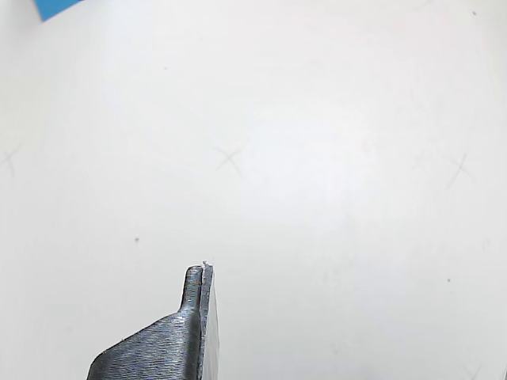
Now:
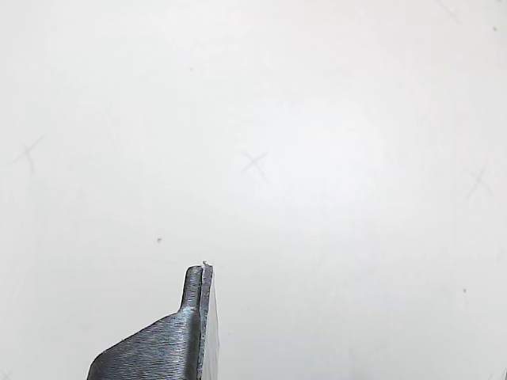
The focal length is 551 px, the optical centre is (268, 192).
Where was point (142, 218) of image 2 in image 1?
[120, 217]
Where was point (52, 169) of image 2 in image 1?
[33, 173]
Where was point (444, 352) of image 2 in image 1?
[427, 344]
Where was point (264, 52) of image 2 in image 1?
[238, 49]
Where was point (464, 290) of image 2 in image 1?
[447, 281]
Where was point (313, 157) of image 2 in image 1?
[288, 151]
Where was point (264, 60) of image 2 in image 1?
[239, 56]
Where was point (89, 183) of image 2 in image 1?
[68, 185]
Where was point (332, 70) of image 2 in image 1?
[307, 63]
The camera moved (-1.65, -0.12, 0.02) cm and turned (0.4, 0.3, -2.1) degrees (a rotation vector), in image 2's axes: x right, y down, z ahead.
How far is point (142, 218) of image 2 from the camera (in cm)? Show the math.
Same point in image 1: (120, 217)
Lens distortion: too large to triangulate
Depth by eye ≈ 32.1 cm
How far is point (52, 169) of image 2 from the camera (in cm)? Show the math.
Same point in image 1: (33, 173)
Lens distortion: too large to triangulate
Depth by eye ≈ 32.8 cm
